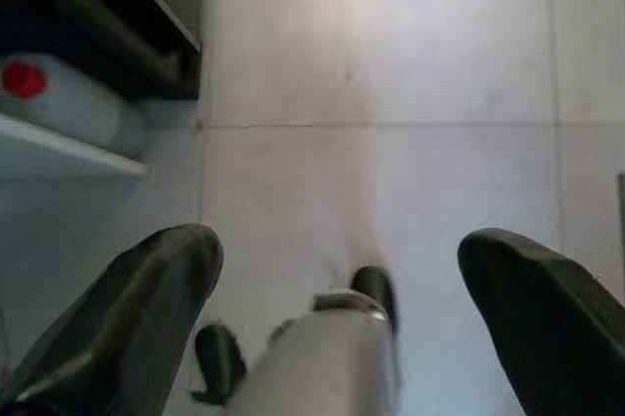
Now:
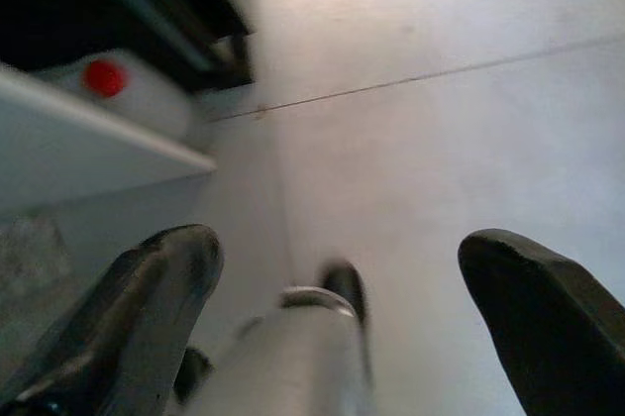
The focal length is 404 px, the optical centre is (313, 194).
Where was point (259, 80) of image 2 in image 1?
[201, 99]
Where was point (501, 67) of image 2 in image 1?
[428, 129]
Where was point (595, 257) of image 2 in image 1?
[480, 323]
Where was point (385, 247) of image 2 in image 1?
[290, 279]
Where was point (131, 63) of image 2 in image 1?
[59, 69]
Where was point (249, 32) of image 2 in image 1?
[194, 52]
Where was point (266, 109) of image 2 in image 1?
[206, 127]
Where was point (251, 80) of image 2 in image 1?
[194, 97]
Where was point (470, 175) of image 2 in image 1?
[381, 226]
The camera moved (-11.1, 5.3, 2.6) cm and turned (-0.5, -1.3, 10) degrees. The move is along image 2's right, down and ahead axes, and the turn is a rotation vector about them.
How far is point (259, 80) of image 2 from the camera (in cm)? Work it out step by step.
Match in image 1: (201, 99)
Lens distortion: small
Corrected for the turn = (201, 99) rotated by (0.5, 1.3, -10) degrees = (196, 116)
Shift in x = 196 - 259 = -63 px
Pixels from centre = 196 - 313 = -117 px
Depth = (focal length * move right - pixels from centre * move ahead) / shift = (404 * (-11.1) - (-117) * 2.6) / (-63) = (-4484.4 - (-304.2)) / (-63) = -4180.2 / (-63) = 66.4 cm
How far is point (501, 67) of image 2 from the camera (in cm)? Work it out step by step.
Match in image 1: (428, 129)
Lens distortion: small
Corrected for the turn = (428, 129) rotated by (0.5, 1.3, -10) degrees = (425, 105)
Shift in x = 425 - 501 = -76 px
Pixels from centre = 425 - 313 = 112 px
Depth = (focal length * move right - pixels from centre * move ahead) / shift = (404 * (-11.1) - 112 * 2.6) / (-76) = (-4484.4 - 291.2) / (-76) = -4775.6 / (-76) = 62.8 cm
